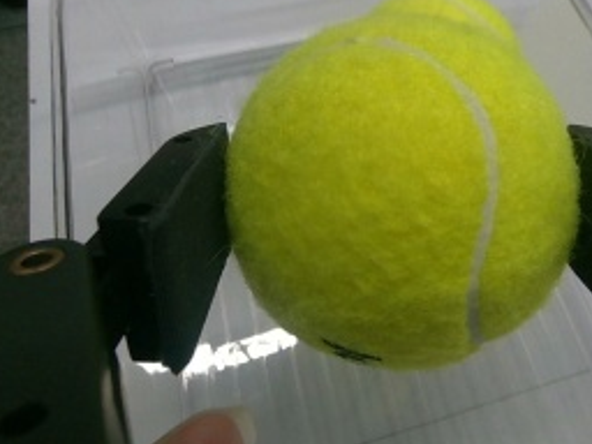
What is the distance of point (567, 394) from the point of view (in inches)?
6.58

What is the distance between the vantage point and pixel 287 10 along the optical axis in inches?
10.06

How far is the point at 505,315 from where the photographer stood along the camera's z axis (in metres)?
0.09

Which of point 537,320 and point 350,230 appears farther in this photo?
point 537,320

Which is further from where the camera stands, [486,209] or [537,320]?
[537,320]

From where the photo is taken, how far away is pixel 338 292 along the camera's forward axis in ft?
0.28

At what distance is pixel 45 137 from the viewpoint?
0.23m

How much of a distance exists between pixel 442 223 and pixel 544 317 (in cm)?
12.8

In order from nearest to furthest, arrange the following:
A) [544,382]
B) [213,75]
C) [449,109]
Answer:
[449,109] → [544,382] → [213,75]

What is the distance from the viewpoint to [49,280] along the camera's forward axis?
0.245 feet

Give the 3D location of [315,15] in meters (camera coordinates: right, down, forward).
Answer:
(0.011, -0.106, 0.253)

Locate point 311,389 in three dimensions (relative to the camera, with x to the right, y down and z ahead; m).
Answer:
(0.006, 0.058, 0.176)

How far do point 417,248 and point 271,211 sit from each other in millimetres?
27

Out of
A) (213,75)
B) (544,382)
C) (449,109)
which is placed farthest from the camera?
(213,75)

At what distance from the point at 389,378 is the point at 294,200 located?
11.1 centimetres

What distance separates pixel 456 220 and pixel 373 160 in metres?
0.02

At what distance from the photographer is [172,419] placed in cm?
18.1

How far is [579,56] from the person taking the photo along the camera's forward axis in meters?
0.22

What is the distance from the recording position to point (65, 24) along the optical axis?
158mm

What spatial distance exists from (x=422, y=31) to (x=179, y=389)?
149 mm

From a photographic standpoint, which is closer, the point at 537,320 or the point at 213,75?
the point at 537,320

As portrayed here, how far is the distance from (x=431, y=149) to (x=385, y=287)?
24 mm

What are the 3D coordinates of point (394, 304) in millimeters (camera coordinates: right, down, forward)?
(17, 14, 83)
